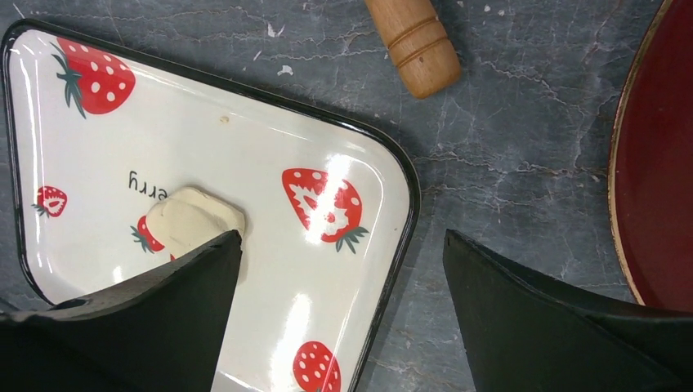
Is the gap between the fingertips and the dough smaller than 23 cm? Yep
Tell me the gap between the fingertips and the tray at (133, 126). 21.7 cm
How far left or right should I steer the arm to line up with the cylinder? Right 3.3 cm
